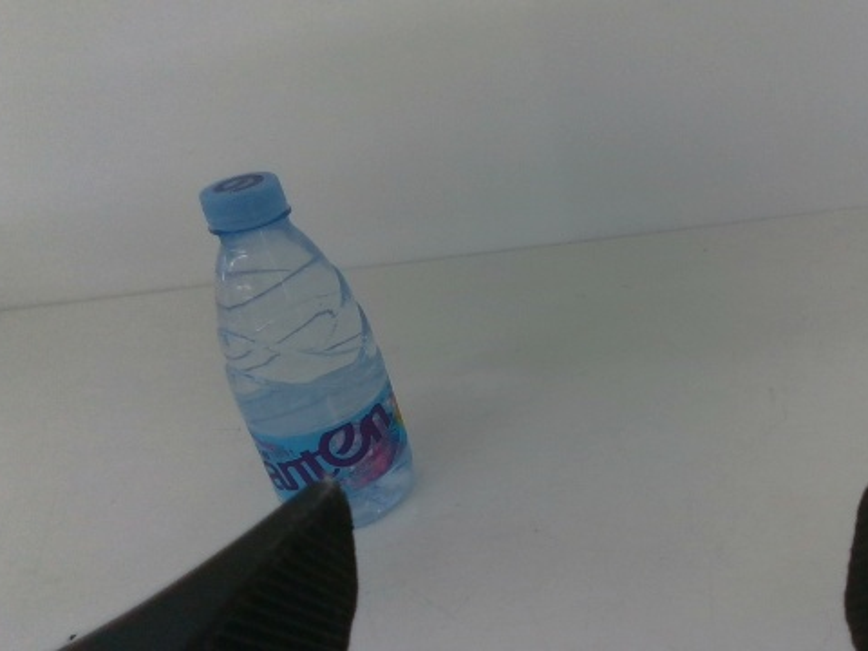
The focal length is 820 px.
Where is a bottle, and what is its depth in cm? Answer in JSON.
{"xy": [308, 353], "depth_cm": 34.0}
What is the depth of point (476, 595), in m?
0.335
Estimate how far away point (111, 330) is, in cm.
63.6
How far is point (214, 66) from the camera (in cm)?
58.3
